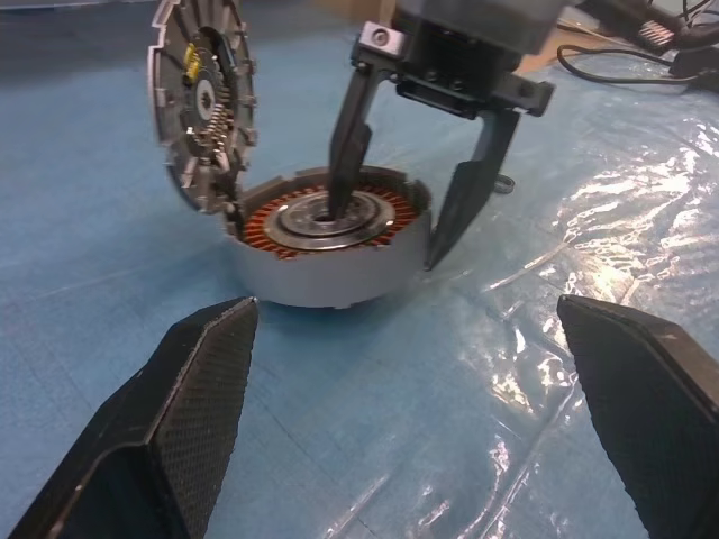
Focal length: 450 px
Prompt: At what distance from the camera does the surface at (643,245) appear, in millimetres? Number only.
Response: 278

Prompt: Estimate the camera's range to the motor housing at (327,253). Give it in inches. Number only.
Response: 6.8

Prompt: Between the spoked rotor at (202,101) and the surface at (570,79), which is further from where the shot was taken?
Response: surface at (570,79)

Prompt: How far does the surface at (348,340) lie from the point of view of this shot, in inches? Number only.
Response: 7.6

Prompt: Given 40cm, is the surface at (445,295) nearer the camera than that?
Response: Yep

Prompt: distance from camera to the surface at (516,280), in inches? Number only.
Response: 9.4

